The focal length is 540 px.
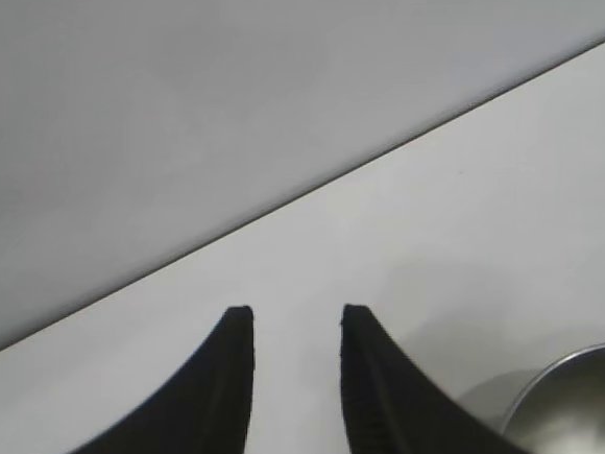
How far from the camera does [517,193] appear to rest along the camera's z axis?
0.442 metres

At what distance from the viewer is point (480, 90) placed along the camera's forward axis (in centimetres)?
50.4

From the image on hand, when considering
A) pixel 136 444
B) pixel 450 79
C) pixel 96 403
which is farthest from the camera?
pixel 450 79

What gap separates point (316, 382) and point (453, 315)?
4.26 inches

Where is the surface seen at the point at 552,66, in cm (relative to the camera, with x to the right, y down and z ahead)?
(24.7, -15.9, 53.8)

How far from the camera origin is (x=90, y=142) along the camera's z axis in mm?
302

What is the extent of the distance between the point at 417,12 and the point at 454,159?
0.138 m

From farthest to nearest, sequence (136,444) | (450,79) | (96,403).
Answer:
(450,79)
(96,403)
(136,444)

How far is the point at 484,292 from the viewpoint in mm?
392

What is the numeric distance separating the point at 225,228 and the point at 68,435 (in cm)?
18.3

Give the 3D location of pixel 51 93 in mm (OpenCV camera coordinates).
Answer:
(-122, -65, 264)

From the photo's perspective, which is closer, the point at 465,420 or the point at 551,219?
the point at 465,420

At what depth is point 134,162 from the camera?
13.10 inches

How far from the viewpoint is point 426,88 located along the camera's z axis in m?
0.455

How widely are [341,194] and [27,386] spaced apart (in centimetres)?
26.3

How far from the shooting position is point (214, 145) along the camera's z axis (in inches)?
14.29

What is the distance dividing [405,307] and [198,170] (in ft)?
0.580

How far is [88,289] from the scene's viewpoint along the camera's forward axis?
1.298 ft

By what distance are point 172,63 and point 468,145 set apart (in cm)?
28.3

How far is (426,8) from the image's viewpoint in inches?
14.93

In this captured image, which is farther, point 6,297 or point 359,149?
point 359,149

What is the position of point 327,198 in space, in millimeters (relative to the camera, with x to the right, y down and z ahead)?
(20, -23, 442)
